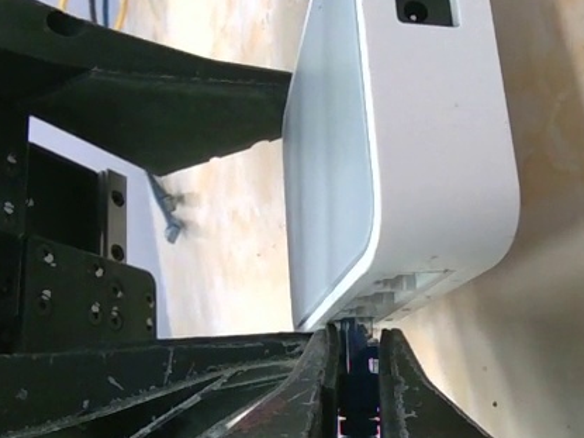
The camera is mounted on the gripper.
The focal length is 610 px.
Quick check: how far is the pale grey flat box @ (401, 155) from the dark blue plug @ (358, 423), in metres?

About 0.060m.

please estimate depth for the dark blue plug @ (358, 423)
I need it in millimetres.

About 120mm.

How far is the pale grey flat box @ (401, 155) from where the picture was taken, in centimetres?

About 8.6cm.

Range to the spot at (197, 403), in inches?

About 6.6in.

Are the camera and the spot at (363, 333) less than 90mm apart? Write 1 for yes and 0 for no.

0

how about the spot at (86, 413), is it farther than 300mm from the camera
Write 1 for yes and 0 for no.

0

